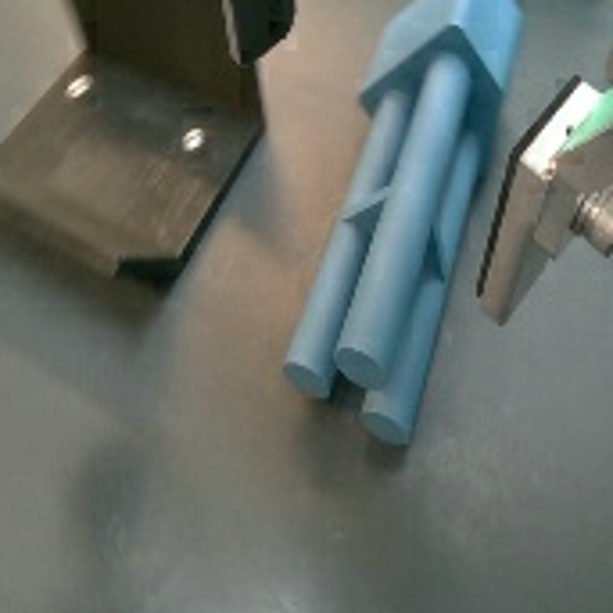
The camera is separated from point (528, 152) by 10 cm.
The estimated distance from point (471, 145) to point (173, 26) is 15 cm.
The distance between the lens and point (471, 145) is 24 cm.
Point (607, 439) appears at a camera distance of 20 cm.
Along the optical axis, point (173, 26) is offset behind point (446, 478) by 6 cm.
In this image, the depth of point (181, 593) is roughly 20 cm.
